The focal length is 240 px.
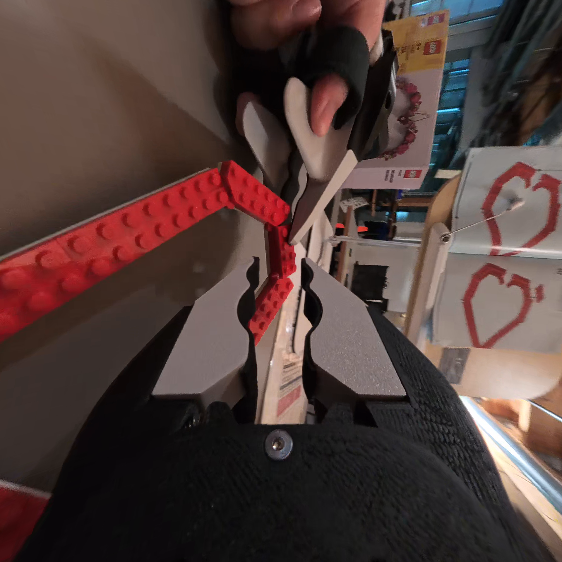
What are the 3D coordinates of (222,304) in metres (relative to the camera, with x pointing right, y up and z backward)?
(-0.024, -0.010, -0.096)

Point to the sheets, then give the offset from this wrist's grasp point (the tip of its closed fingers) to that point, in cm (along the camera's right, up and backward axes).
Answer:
(517, 212), offset (28.0, 6.7, -12.6)

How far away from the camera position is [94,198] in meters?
0.09

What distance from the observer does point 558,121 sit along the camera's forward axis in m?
2.77

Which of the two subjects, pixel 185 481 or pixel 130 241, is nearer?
pixel 185 481

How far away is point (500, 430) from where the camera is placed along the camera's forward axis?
125.99 inches

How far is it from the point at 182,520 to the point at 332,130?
16.9 cm

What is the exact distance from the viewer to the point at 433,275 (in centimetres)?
30.1

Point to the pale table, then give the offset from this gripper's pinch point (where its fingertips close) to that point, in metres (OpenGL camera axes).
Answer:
[91,106], offset (-0.065, 0.047, 0.072)

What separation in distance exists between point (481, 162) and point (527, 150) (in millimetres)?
46

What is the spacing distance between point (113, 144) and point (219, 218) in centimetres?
6.8

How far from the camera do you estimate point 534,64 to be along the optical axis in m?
4.22

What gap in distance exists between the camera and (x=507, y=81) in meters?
4.65

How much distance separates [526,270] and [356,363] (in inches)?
14.37

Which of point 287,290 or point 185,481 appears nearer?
point 185,481

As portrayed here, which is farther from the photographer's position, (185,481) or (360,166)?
(360,166)

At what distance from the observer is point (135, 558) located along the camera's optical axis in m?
0.04

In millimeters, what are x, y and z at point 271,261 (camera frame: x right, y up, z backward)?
(-6, 12, -148)

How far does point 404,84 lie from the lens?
0.33 m
